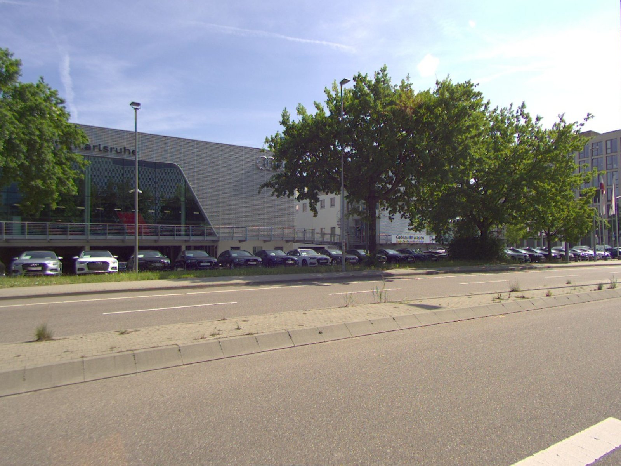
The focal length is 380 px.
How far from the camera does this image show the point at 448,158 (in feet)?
69.4

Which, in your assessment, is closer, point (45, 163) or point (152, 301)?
point (152, 301)

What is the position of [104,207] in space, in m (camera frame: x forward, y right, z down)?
(73.62, -40.51, -4.73)

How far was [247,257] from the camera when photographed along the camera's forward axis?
22329 mm

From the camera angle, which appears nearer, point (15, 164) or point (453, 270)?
point (15, 164)

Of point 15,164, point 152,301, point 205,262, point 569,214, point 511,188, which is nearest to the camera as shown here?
point 152,301

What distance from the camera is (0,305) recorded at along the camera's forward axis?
9129 millimetres

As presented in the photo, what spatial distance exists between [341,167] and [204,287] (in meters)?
11.4

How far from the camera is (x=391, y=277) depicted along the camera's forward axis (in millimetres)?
16793

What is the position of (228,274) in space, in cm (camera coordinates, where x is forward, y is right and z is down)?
(1712, -371, 180)

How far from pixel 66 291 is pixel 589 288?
603 inches

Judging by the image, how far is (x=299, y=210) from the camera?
60.1m

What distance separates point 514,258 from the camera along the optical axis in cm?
3058

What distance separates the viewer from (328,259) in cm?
2526

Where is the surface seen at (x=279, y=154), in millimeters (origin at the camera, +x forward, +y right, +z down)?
(23286, -1937, -4609)

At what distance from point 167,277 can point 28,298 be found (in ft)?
18.3

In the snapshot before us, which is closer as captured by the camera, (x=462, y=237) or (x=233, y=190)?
(x=462, y=237)

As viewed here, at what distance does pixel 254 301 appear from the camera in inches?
363

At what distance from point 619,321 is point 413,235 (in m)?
44.4

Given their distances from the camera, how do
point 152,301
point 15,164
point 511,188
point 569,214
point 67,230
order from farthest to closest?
point 569,214, point 67,230, point 511,188, point 15,164, point 152,301

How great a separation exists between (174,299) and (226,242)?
29.0 m

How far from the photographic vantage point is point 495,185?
30192mm

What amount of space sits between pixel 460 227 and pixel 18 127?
3090cm
